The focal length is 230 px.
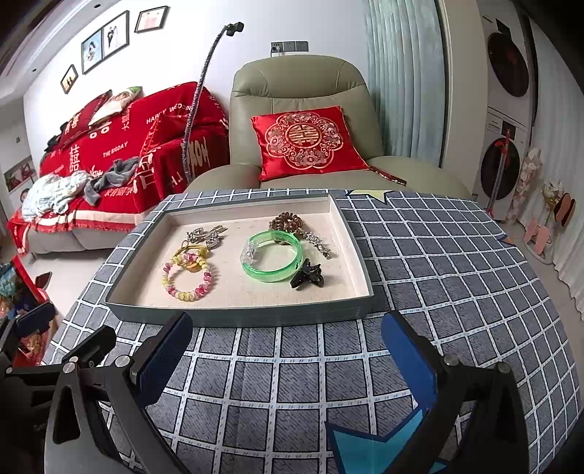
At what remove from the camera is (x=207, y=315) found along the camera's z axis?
7.59 inches

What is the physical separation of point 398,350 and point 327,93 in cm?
120.6

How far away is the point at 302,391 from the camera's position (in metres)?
0.156

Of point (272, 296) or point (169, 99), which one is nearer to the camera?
point (272, 296)

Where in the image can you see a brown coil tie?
(286, 222)

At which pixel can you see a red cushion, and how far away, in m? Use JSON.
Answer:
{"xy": [307, 142], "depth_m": 0.800}

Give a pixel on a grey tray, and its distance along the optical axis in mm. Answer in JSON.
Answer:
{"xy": [241, 317], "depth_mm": 194}

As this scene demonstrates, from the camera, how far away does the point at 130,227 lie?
90.1 cm

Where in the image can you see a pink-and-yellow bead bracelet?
(188, 279)

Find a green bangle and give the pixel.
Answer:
(272, 260)

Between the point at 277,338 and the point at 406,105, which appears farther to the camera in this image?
the point at 406,105

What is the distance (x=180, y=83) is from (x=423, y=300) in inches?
75.15

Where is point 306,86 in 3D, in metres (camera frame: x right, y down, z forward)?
(0.104, -0.816, 0.915)

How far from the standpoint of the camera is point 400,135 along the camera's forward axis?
3.079 feet

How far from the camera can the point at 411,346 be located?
7.4cm

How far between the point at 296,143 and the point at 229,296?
0.734 m

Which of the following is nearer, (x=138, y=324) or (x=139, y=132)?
(x=138, y=324)

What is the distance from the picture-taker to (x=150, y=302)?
23.5cm

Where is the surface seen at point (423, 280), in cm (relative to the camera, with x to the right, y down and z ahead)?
(16.8, 3.9, 23.5)

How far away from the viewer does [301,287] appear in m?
0.244

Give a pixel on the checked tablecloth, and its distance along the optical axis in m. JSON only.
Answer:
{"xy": [456, 263], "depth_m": 0.250}

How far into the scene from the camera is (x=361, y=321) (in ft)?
0.670

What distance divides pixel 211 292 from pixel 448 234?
0.366m
